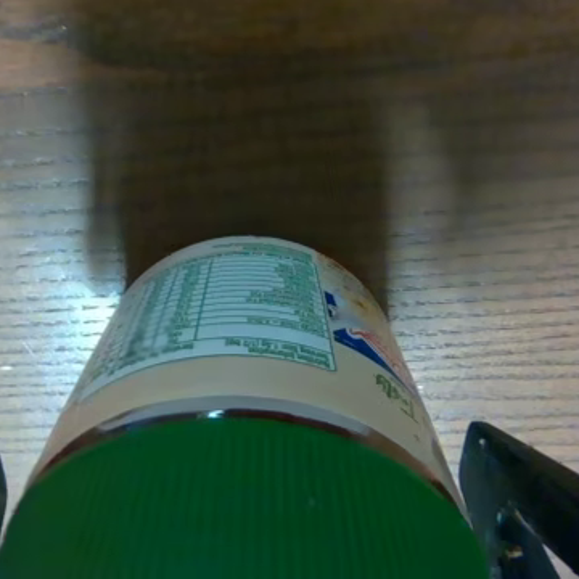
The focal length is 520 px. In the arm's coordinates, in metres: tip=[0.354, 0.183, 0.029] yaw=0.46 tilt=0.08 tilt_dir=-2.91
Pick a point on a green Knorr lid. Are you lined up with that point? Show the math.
Green Knorr lid: at (213, 497)
Spot straight below the gripper: (233, 363)
Gap right in the image ≈ 0.002 m
Gap up in the image ≈ 0.029 m (as if seen from straight overhead; perspective puts the point's pixel below the landing spot)
Image right, in the arm's axes = (cos(yaw), sin(yaw)) = (cos(0.46), sin(0.46)) = (0.896, 0.444)
Image up, in the arm's axes = (-sin(yaw), cos(yaw)) = (-0.444, 0.896)
Move = gap right · image right + gap up · image up = 0.002 · (0.896, 0.444) + 0.029 · (-0.444, 0.896) = (-0.011, 0.027) m
Goal = tip + move = (0.354, 0.183) + (-0.011, 0.027) = (0.343, 0.210) m
Length of the move = √((-0.011)² + 0.027²) = 0.029 m
Lined up (within 0.02 m)? 0.029 ≥ 0.02, so no
